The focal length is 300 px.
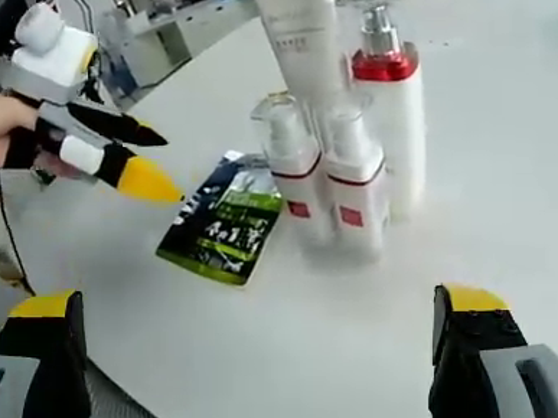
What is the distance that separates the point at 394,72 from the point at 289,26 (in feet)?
0.237

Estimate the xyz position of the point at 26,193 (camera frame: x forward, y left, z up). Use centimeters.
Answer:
(53.8, 58.7, 0.9)

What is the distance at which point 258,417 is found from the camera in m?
0.161

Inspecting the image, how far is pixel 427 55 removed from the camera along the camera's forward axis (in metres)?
0.407

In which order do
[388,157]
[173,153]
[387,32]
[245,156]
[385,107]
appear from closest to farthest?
[387,32] < [385,107] < [388,157] < [245,156] < [173,153]

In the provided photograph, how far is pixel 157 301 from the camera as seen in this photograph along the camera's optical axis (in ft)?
0.812

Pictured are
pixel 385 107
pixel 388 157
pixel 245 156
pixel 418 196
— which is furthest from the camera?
pixel 245 156

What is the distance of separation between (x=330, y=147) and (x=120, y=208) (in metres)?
0.320

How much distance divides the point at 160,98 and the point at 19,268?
19.39 inches

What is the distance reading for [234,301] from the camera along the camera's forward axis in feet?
0.752

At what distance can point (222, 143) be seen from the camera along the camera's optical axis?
1.319 feet

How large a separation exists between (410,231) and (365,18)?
0.157 m

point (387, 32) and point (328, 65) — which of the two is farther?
point (328, 65)

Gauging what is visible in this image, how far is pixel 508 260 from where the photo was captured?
6.83 inches

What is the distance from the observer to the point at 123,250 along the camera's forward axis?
1.016 ft

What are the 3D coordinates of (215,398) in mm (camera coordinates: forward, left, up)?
(177, 39, -131)

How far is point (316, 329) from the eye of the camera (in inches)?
7.70

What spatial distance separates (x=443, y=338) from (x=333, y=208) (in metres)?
0.133

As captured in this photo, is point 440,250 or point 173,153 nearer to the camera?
point 440,250

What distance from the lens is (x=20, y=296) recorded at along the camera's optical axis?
27.6 centimetres

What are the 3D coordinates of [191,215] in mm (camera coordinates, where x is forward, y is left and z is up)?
(309, 91, -8)

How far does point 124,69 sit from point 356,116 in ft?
13.521

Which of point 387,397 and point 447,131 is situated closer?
point 387,397
